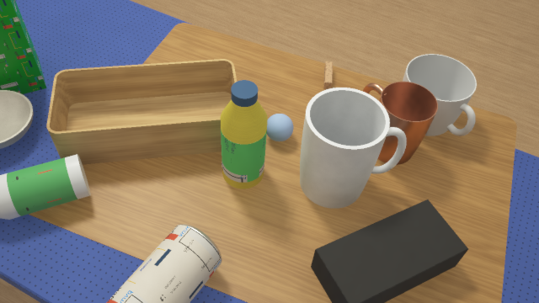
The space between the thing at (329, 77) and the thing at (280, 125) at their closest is 10.5 cm.
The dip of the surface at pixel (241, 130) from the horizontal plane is 64 degrees.
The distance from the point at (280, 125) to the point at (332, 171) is 13.3 cm.
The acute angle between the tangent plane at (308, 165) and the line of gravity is 2 degrees.
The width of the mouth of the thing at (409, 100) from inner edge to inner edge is 7.1 cm.
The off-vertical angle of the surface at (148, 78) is 0 degrees.
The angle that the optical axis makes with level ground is 51 degrees.
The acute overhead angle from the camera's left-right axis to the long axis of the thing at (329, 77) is 84 degrees.
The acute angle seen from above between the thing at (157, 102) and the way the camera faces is 77 degrees.
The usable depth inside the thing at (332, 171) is 12.6 cm.
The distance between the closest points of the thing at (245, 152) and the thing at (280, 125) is 3.3 cm.
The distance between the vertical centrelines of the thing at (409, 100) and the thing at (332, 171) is 11.2 cm.
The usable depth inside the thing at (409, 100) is 8.7 cm.
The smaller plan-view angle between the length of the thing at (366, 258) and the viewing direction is 60 degrees.
